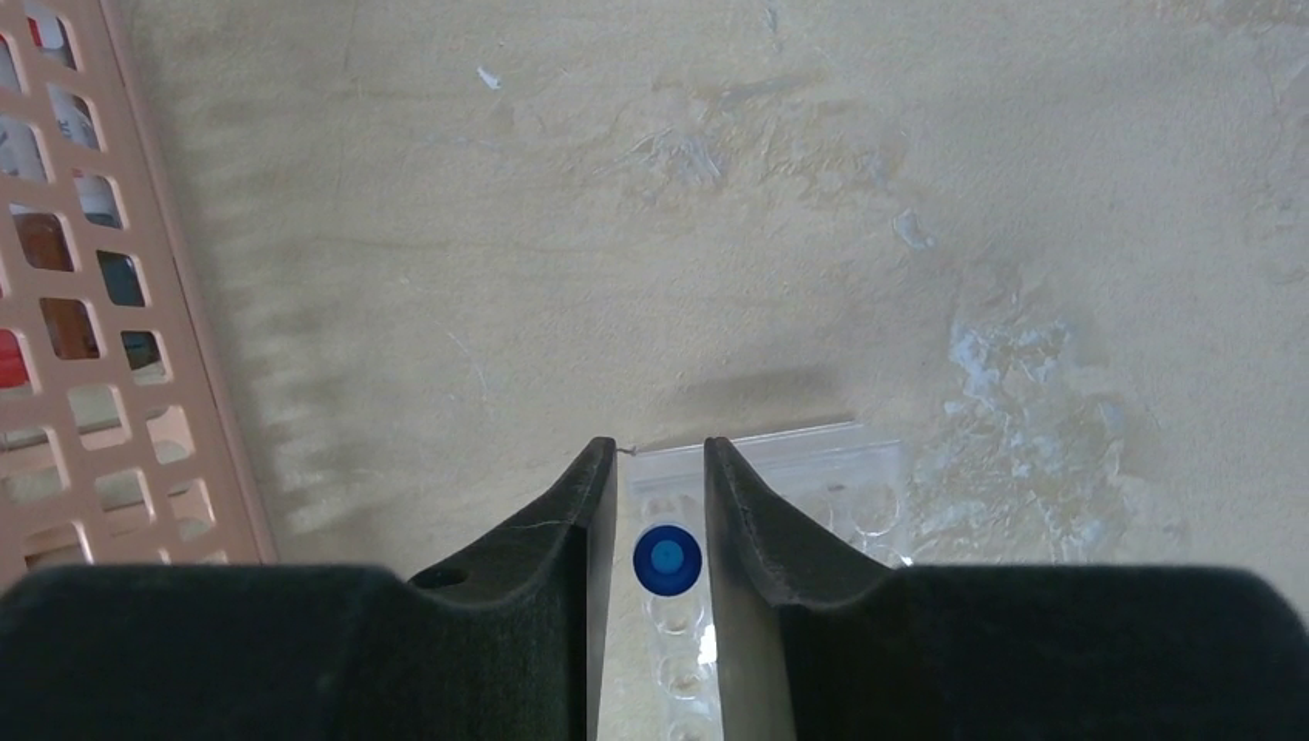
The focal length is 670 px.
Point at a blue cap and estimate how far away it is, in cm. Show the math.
Position in the image: (666, 556)
Edge pixels: (667, 525), (667, 595)
Size in the image = 595 - 525 = 70 px
Actual size ≈ 1.3 cm
Distance from the camera = focal length * actual size / size in the image = 670 * 1.3 / 70 = 12.4 cm
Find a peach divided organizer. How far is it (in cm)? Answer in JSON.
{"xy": [124, 477], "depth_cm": 16.2}
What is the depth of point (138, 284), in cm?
17.7
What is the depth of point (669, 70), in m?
0.201
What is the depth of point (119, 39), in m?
0.186
